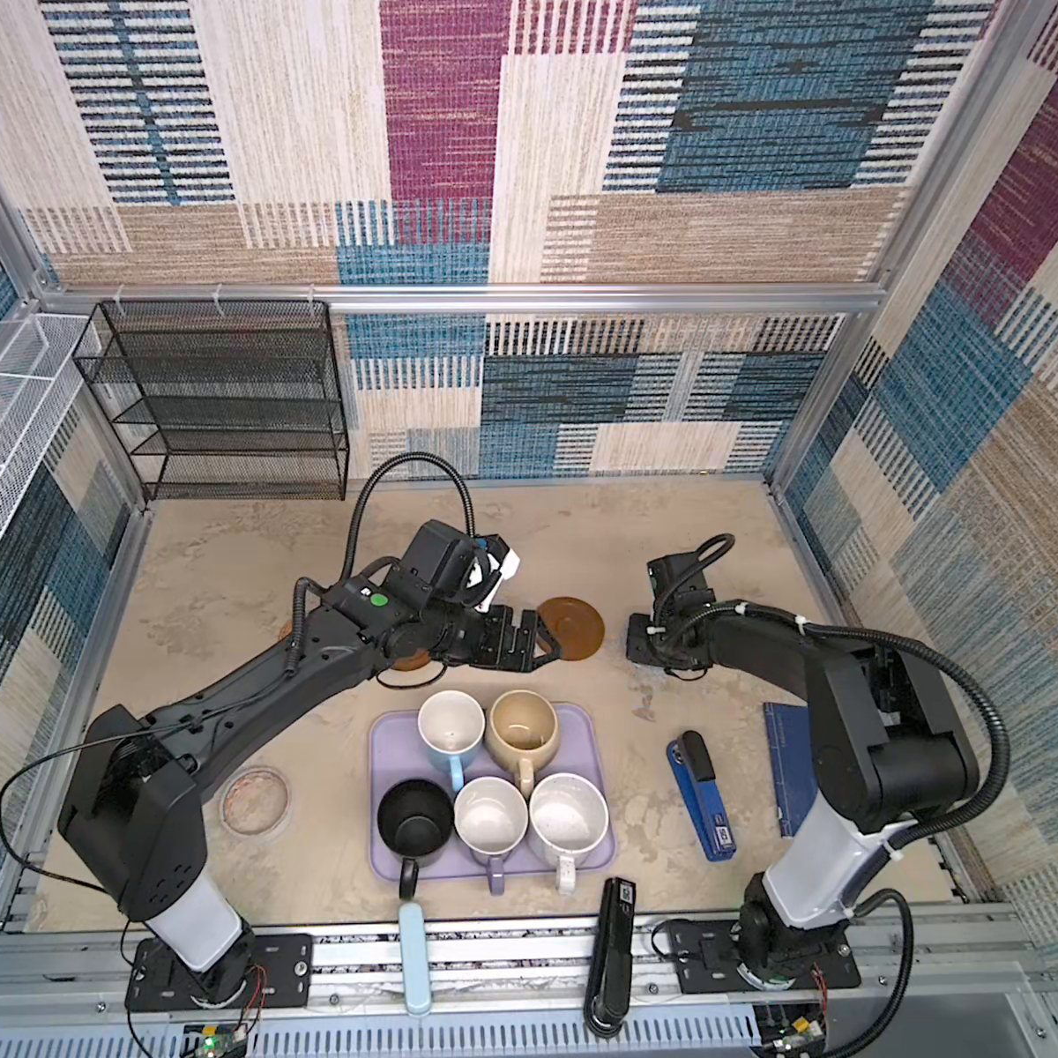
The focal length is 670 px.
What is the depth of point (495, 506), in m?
1.20
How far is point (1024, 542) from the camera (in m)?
0.75
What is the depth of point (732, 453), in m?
1.24
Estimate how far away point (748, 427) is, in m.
1.19
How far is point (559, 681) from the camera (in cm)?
97.8
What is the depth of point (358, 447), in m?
1.20
